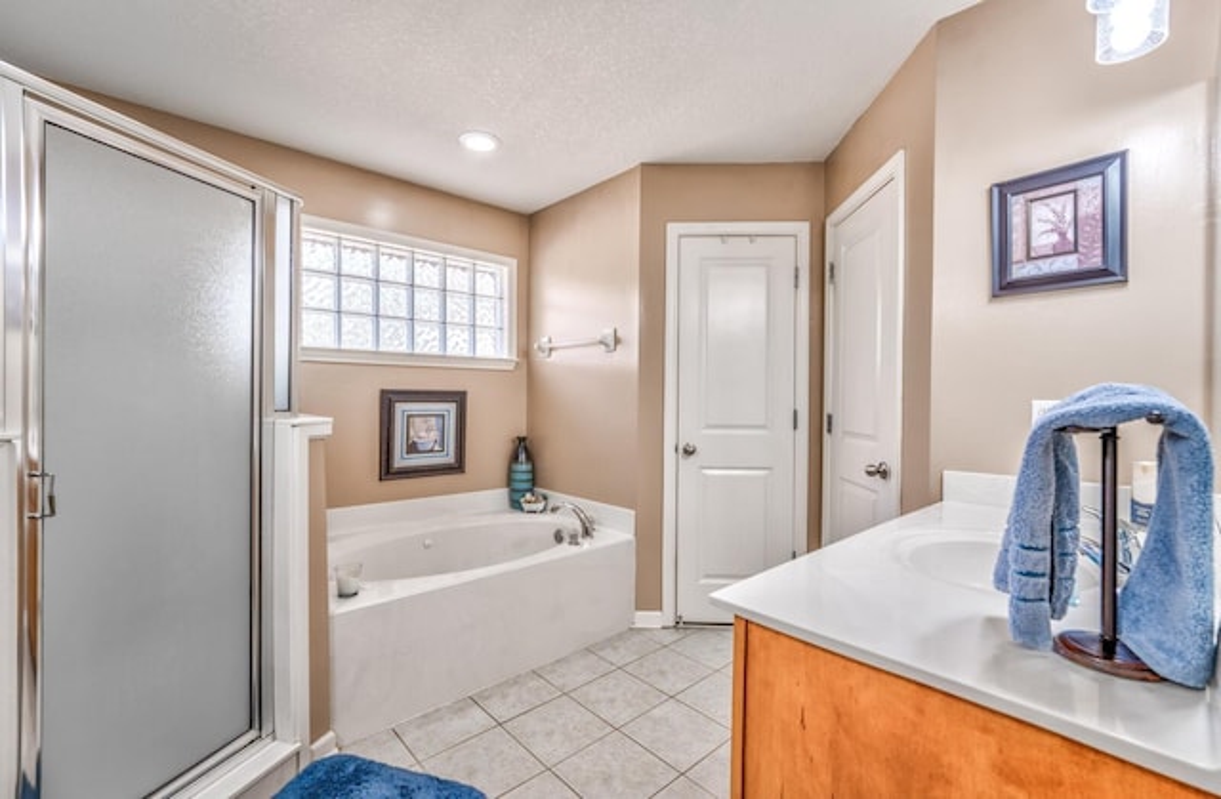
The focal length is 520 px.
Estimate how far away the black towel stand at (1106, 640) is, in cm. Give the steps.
Edges: (1068, 426), (1111, 675)
True span ≈ 30.7 cm
Span in the image = √((1111 − 1068)² + (675 − 426)²) = 253 px
Distance from the camera = focal length × true span ÷ span in the image = 520 × 30.7 ÷ 253 = 63.1 cm
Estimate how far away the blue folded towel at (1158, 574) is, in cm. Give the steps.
Edges: (1156, 388), (1156, 674)
True span ≈ 33.2 cm
Span in the image = 674 − 388 = 286 px
Distance from the camera = focal length × true span ÷ span in the image = 520 × 33.2 ÷ 286 = 60.4 cm
